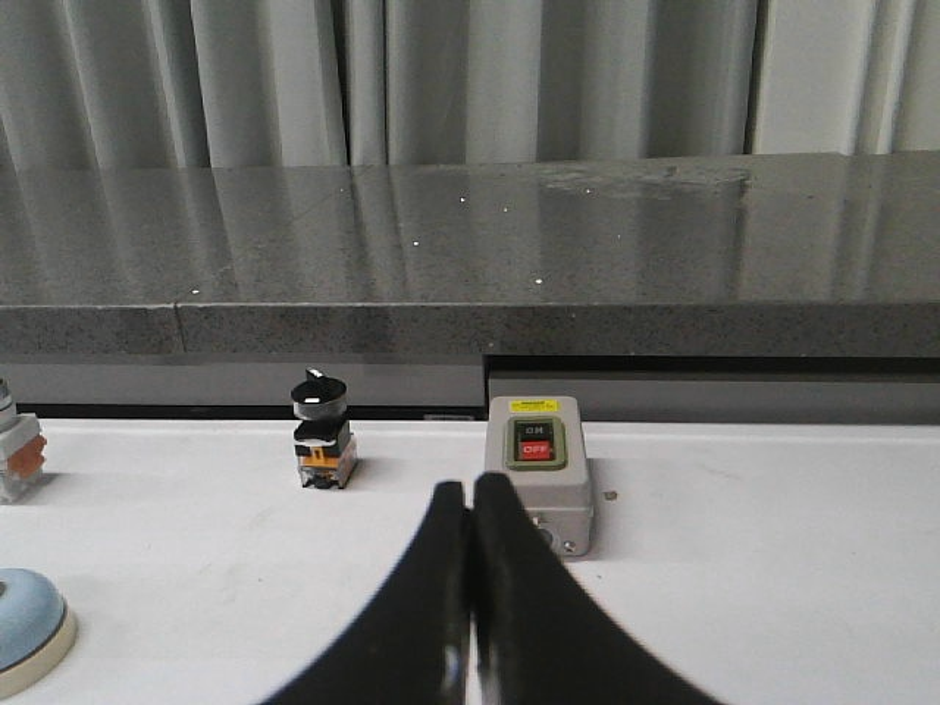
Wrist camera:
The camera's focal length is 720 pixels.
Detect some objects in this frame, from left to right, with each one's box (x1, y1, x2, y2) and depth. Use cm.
- gray curtain: [0, 0, 756, 169]; 111.0 cm
- gray box with red button: [485, 397, 593, 557]; 41.0 cm

